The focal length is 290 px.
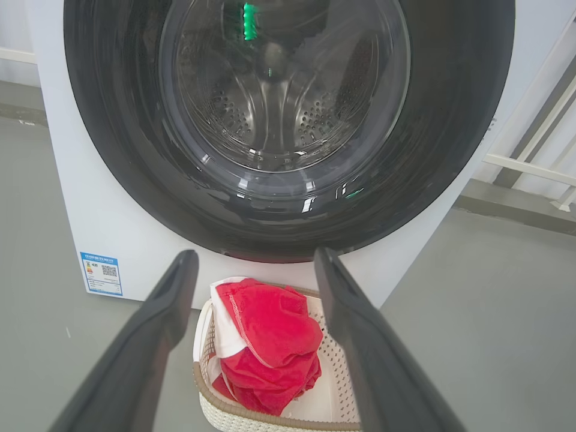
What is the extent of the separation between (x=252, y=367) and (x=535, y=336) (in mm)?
937

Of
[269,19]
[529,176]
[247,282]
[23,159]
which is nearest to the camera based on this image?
[269,19]

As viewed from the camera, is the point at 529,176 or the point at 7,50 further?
the point at 529,176

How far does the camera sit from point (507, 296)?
1.034 meters

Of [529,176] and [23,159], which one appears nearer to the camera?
[23,159]

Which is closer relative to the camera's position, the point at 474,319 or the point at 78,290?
the point at 78,290

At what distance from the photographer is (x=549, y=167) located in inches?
54.75

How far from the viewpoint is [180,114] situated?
37.4cm

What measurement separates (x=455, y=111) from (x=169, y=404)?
0.587 m

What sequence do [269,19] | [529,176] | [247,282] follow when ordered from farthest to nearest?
[529,176] → [247,282] → [269,19]

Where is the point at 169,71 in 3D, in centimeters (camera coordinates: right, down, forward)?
(-14.4, -17.8, 34.1)

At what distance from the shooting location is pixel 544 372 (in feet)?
2.600

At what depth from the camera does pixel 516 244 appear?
4.513ft

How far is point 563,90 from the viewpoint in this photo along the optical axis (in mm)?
1226

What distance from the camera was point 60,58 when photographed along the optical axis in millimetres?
299

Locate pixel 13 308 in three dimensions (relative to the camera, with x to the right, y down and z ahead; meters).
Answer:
(-0.495, 0.167, 0.447)

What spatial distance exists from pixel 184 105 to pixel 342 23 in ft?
0.710

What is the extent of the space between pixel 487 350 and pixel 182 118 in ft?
3.037

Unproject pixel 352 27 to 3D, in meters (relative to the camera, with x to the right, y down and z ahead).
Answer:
(0.075, -0.222, 0.351)

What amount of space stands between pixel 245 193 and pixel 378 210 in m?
0.199

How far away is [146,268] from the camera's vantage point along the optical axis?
49.5 centimetres

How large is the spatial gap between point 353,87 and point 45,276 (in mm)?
652

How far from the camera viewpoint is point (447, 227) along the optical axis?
130.6 cm
